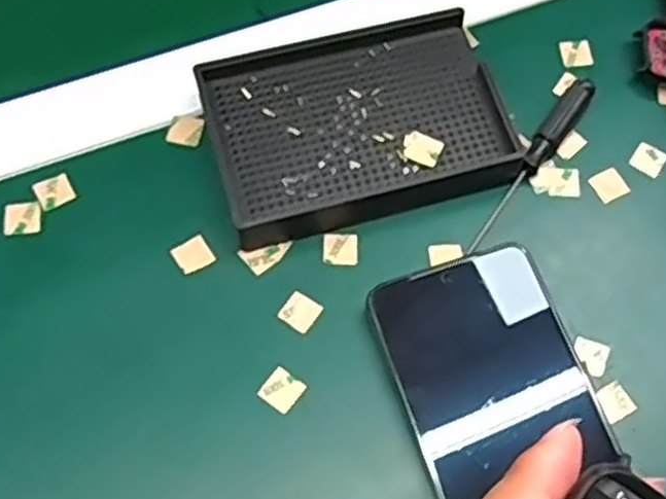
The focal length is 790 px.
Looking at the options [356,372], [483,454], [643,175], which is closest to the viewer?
[483,454]

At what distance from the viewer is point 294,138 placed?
37.7 cm

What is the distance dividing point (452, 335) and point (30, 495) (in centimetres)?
18.6

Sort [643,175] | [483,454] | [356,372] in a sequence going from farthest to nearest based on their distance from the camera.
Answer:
[643,175] → [356,372] → [483,454]

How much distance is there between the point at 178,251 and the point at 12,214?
0.079 meters

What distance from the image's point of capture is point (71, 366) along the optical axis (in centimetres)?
35.0

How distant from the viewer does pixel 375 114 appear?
0.382 m

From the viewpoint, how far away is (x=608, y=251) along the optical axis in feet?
1.200

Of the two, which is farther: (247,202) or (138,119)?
(138,119)

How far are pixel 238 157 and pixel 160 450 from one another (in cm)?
13.6

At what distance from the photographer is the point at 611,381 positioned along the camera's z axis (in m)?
0.337

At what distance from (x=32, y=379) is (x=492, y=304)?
0.663ft

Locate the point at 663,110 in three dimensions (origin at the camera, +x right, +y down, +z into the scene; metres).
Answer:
(0.170, -0.072, 0.398)

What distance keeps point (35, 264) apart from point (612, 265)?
0.266 m

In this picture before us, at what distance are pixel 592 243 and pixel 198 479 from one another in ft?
0.687

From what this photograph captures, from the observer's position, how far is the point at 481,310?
34.1 cm

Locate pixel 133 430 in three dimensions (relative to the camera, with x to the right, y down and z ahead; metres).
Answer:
(-0.084, 0.077, 0.336)

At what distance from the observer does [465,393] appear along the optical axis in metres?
0.326

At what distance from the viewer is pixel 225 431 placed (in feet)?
1.090

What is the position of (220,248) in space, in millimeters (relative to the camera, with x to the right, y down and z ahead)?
(-51, 0, 369)

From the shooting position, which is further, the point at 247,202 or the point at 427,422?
the point at 247,202

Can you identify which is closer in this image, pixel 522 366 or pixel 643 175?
pixel 522 366

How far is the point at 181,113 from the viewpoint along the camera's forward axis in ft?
1.317
